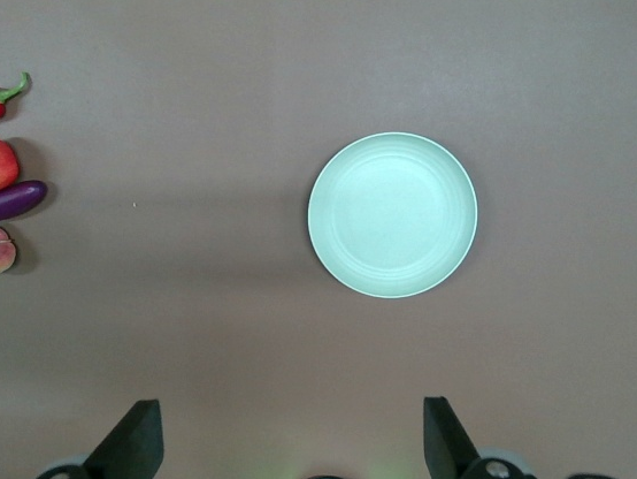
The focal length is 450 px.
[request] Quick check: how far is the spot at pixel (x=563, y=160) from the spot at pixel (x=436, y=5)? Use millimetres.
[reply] 259 mm
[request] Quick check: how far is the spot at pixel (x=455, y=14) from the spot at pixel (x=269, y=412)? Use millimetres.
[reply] 627 mm
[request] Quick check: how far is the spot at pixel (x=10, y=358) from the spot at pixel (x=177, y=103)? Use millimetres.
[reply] 502 mm
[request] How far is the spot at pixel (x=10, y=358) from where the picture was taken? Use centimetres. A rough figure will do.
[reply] 72 cm
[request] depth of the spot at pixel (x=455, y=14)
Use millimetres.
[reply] 551 mm
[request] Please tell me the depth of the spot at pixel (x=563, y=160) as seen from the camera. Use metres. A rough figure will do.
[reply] 0.58 m
